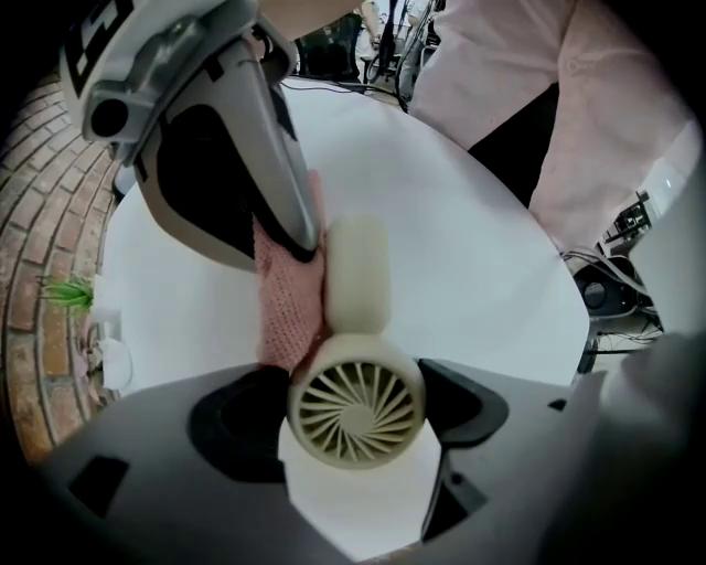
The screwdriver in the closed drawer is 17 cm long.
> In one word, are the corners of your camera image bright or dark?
Dark
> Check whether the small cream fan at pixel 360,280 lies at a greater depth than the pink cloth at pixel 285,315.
yes
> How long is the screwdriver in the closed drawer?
The screwdriver in the closed drawer is 17 cm long.
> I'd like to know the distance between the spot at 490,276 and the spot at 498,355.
Roughly 70 mm.
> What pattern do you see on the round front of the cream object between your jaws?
Radiating, slightly curved slats
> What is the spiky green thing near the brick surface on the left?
A small plant
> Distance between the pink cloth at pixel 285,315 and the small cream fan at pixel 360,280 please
Approximately 45 mm.
